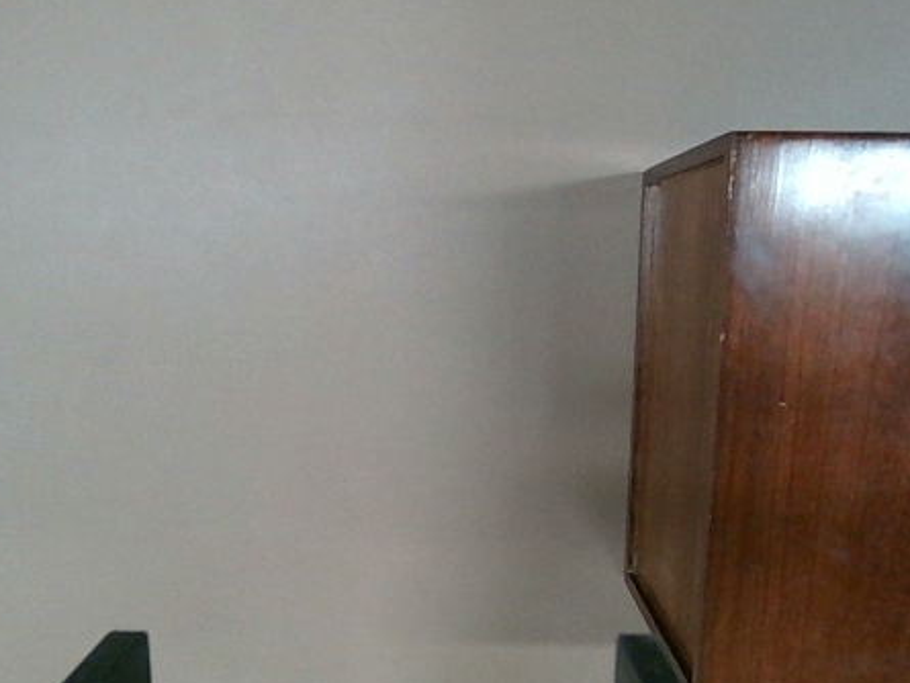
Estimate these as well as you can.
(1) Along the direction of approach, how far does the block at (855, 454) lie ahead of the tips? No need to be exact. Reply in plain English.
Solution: The axial distance from the jaws to the block at (855, 454) is 29 cm.
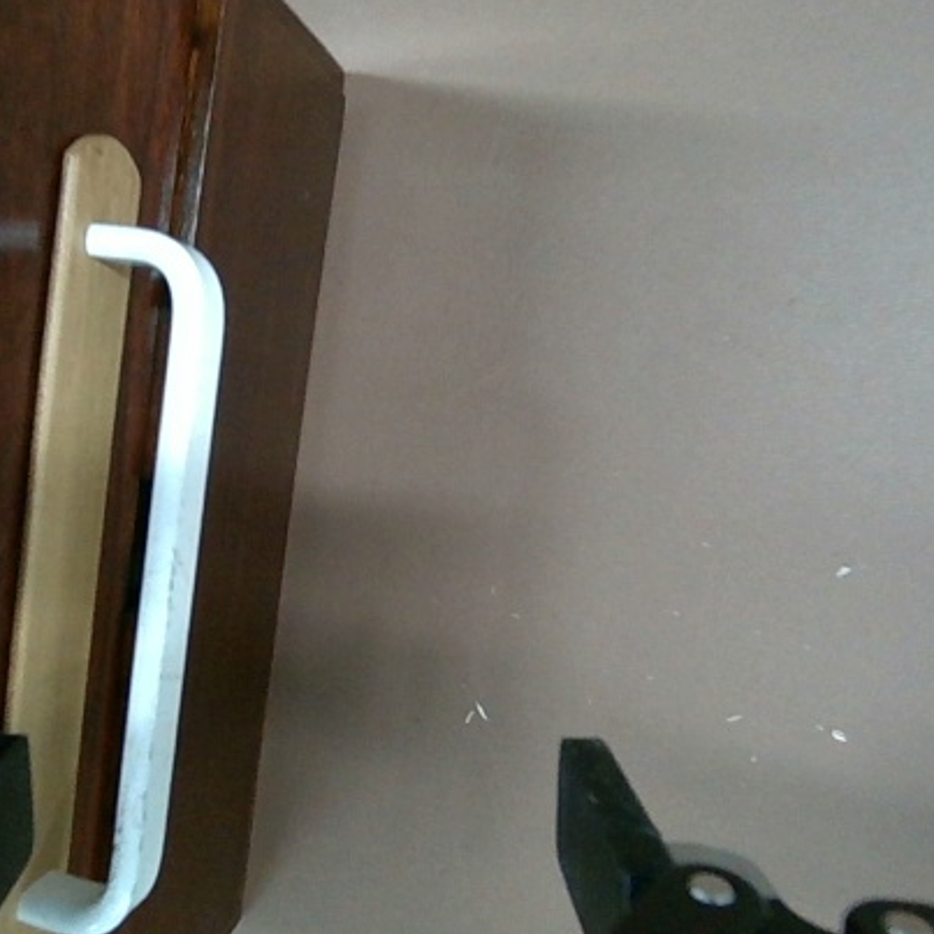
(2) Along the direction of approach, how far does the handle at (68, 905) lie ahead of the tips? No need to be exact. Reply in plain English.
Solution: The axial distance from the jaws to the handle at (68, 905) is 4 cm.
